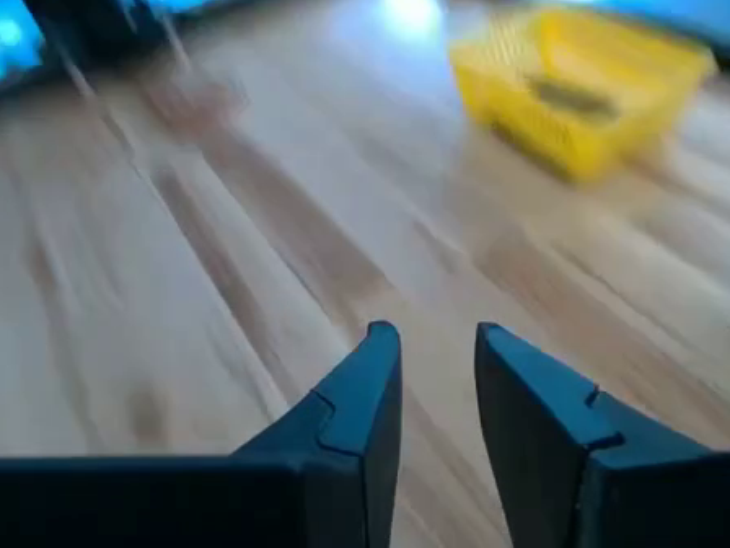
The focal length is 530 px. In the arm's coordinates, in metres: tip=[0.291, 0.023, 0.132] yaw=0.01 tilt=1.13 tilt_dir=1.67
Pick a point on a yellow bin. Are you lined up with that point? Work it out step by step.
Yellow bin: pixel (580, 82)
Where the gripper would land, going straight down: (482, 547)
Offset right in the image ≈ 0.115 m
Offset up in the image ≈ 0.334 m
Image right, in the arm's axes = (cos(yaw), sin(yaw)) = (cos(0.01), sin(0.01)) = (1.000, 0.010)
Image up, in the arm's axes = (-sin(yaw), cos(yaw)) = (-0.010, 1.000)
Move = offset right × image right + offset up × image up = 0.115 × (1.000, 0.010) + 0.334 × (-0.010, 1.000) = (0.112, 0.335) m
Goal = tip + move = (0.291, 0.023) + (0.112, 0.335) = (0.403, 0.358) m
Distance to move = √(0.112² + 0.335²) = 0.353 m
Lined up (within 0.02 m)? 0.353 ≥ 0.02, so no
